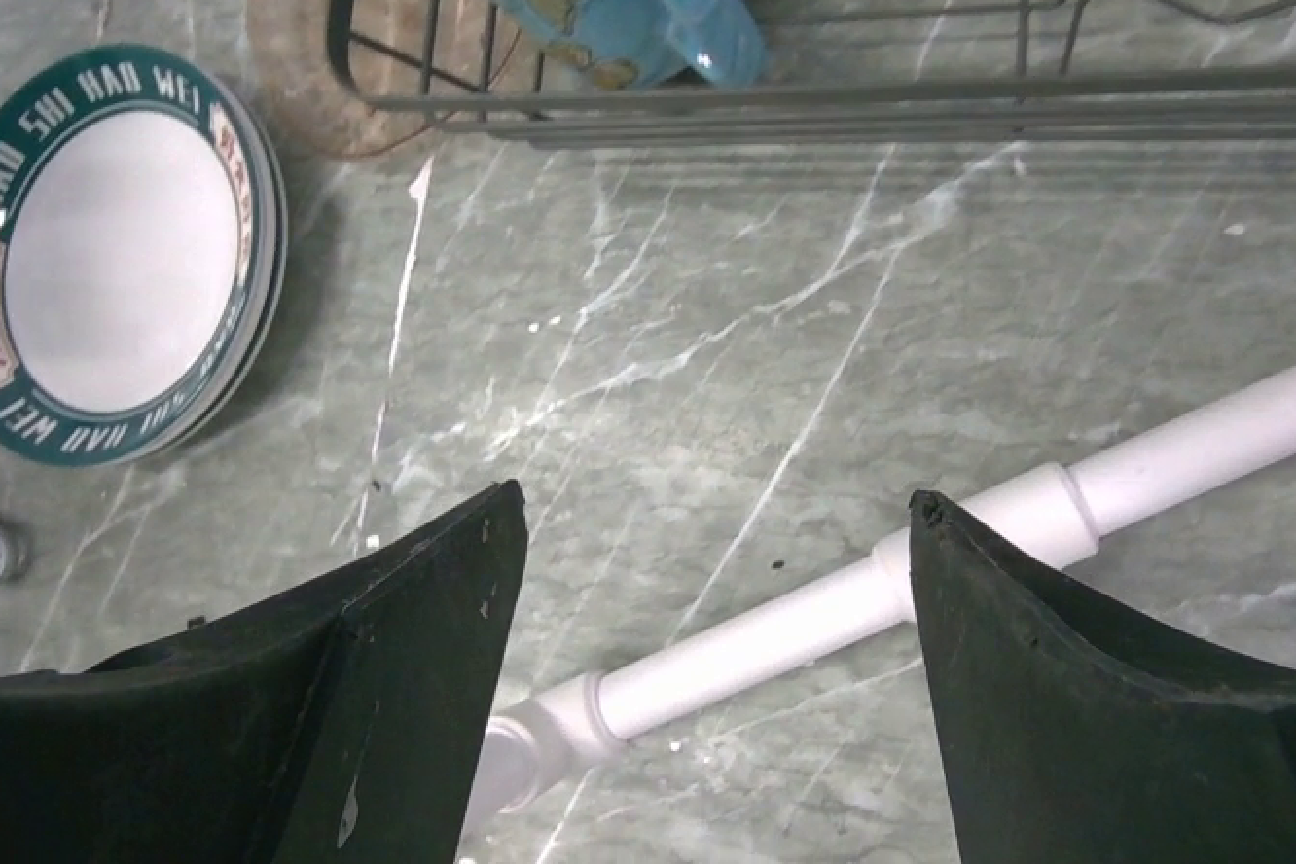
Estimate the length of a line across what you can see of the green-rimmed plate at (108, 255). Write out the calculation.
Physical size ≈ 19.9 cm
Opposite edges: (7, 447), (202, 73)
Apparent size = √((202 − 7)² + (447 − 73)²) = 422 px
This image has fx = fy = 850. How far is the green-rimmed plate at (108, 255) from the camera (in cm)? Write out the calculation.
Depth = focal length × physical size / apparent size = 850 × 19.9 / 422 = 40.1 cm
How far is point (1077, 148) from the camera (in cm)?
31.0
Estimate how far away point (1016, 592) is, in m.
0.094
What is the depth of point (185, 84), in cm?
38.9
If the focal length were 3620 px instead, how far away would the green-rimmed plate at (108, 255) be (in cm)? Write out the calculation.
Depth = focal length × physical size / apparent size = 3620 × 19.9 / 422 = 170.7 cm
